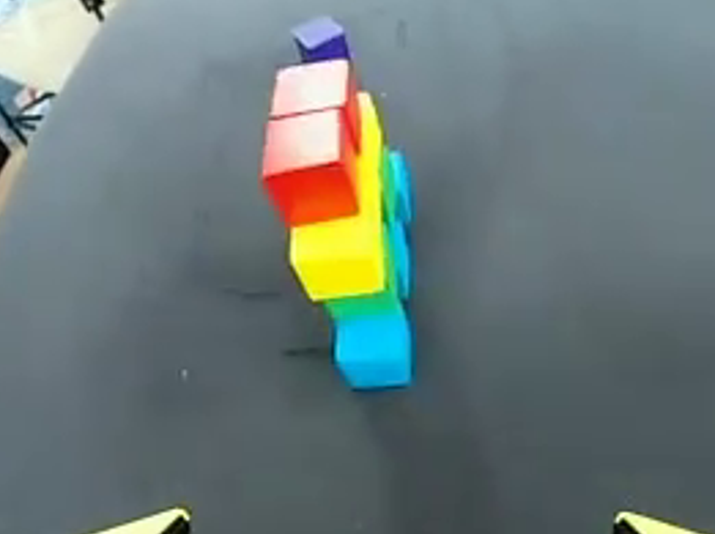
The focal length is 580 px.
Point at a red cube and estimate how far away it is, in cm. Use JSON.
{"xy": [308, 154], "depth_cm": 19.5}
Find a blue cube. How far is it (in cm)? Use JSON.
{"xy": [376, 351], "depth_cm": 25.5}
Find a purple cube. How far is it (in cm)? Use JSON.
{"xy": [321, 39], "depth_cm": 38.0}
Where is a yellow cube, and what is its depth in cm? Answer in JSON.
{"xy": [338, 258], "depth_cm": 21.1}
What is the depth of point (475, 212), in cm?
32.1
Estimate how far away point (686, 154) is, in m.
0.322
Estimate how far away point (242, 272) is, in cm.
32.5
